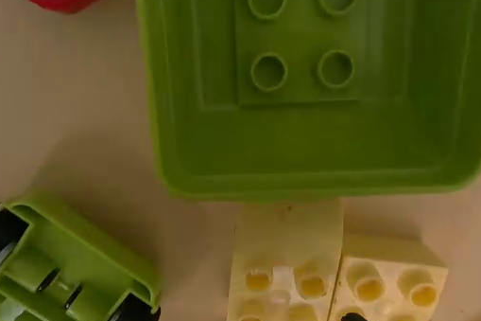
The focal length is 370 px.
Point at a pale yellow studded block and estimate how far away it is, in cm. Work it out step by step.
Pixel: (288, 243)
Opposite edges: (233, 263), (336, 273)
Apparent size = √((336 - 233)² + (273 - 263)²) = 103 px
Actual size ≈ 3.2 cm
Distance = focal length × actual size / apparent size = 370 × 3.2 / 103 = 11.5 cm
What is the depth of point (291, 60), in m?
0.094
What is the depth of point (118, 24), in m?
0.112
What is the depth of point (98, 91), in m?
0.119
